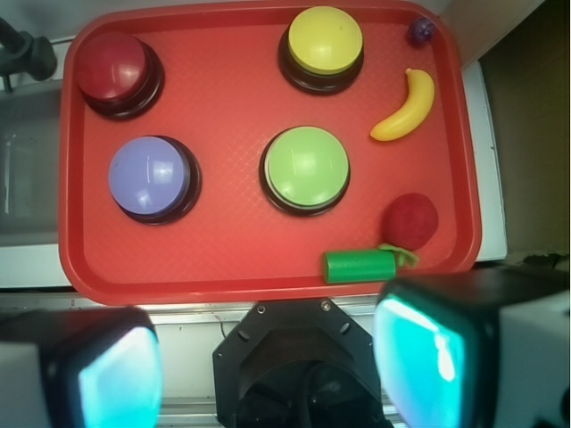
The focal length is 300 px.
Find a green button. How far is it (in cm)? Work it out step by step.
Location: (307, 166)
Opposite edges: (264, 166), (348, 166)
Span in pixels = 348 - 264 = 84 px
True span ~ 7.4 cm
Depth = focal length * true span / span in pixels = 300 * 7.4 / 84 = 26.4 cm
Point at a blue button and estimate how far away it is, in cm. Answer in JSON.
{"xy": [150, 176], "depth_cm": 25.6}
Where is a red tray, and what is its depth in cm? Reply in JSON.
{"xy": [232, 267], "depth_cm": 28.7}
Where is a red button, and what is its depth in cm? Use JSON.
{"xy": [113, 66], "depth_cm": 26.7}
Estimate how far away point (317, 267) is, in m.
0.29
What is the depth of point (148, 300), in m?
0.27
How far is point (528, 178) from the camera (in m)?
0.26
